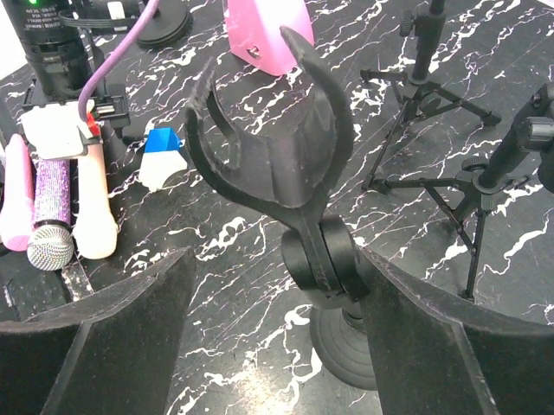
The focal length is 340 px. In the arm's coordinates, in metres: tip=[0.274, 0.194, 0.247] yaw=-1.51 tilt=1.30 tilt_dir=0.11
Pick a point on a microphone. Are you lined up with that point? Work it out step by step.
Microphone: at (50, 242)
Where the gripper would land if it went straight down: (316, 320)
Gap right in the image ≈ -0.315 m
Gap up in the image ≈ 0.093 m
Image right, in the arm's axes = (cos(yaw), sin(yaw)) = (cos(-1.51), sin(-1.51)) = (0.061, -0.998)
Image up, in the arm's axes = (-sin(yaw), cos(yaw)) = (0.998, 0.061)
Move = gap right × image right + gap up × image up = -0.315 × (0.061, -0.998) + 0.093 × (0.998, 0.061) = (0.074, 0.320) m
New position = tip + move = (0.274, 0.194) + (0.074, 0.320) = (0.348, 0.514) m
Distance to move = √(0.074² + 0.320²) = 0.328 m
Lined up (within 0.02 m)? 0.328 ≥ 0.02, so no
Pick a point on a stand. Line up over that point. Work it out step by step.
Stand: at (420, 99)
Where the gripper would land if it went straight down: (316, 320)
Gap right in the image ≈ 0.124 m
Gap up in the image ≈ 0.208 m
Image right, in the arm's axes = (cos(yaw), sin(yaw)) = (cos(-1.51), sin(-1.51)) = (0.061, -0.998)
Image up, in the arm's axes = (-sin(yaw), cos(yaw)) = (0.998, 0.061)
Move = gap right × image right + gap up × image up = 0.124 × (0.061, -0.998) + 0.208 × (0.998, 0.061) = (0.215, -0.111) m
New position = tip + move = (0.274, 0.194) + (0.215, -0.111) = (0.489, 0.083) m
Distance to move = √(0.215² + (-0.111)²) = 0.242 m
Lined up before the move (within 0.02 m)? 0.242 ≥ 0.02, so no
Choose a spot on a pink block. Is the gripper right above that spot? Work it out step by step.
Pink block: at (254, 22)
Where the gripper would land if it went straight down: (316, 320)
Gap right in the image ≈ -0.053 m
Gap up in the image ≈ 0.357 m
Image right, in the arm's axes = (cos(yaw), sin(yaw)) = (cos(-1.51), sin(-1.51)) = (0.061, -0.998)
Image up, in the arm's axes = (-sin(yaw), cos(yaw)) = (0.998, 0.061)
Move = gap right × image right + gap up × image up = -0.053 × (0.061, -0.998) + 0.357 × (0.998, 0.061) = (0.353, 0.075) m
New position = tip + move = (0.274, 0.194) + (0.353, 0.075) = (0.627, 0.269) m
Distance to move = √(0.353² + 0.075²) = 0.361 m
Lined up (within 0.02 m)? 0.361 ≥ 0.02, so no
